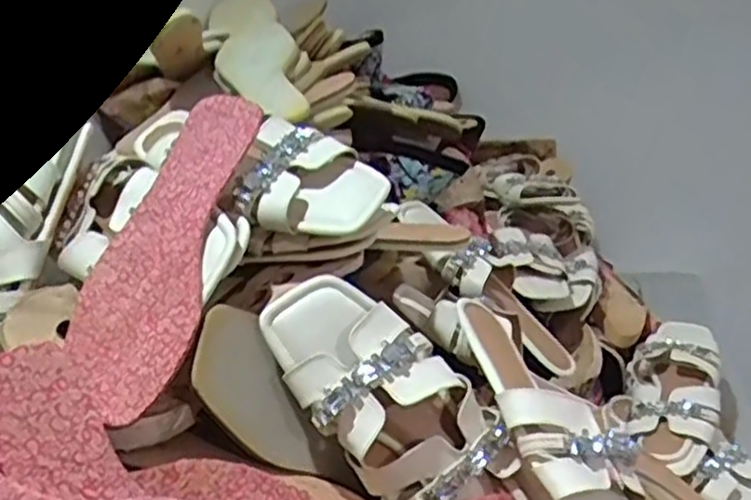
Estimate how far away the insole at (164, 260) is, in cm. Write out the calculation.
Edges: (234, 96), (104, 419)
True span ≈ 23.4 cm
Span in pixels = √((234 - 104)² + (419 - 96)²) = 348 px
Focal length ≈ 740 px
Depth = focal length · true span / span in pixels = 740 · 23.4 / 348 = 49.8 cm
